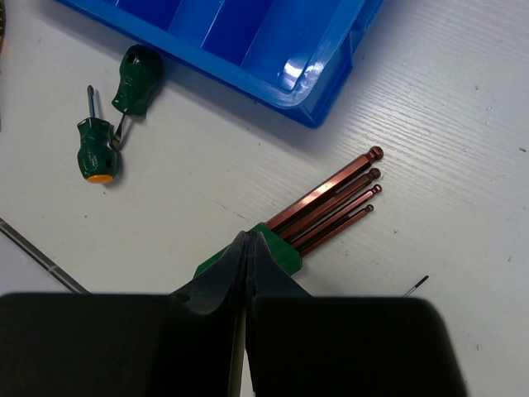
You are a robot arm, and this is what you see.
fingertip-to-screwdriver near [142, 65] lateral offset	10 centimetres left
fingers to the screwdriver near [142, 65] forward along the gripper's axis	18 centimetres
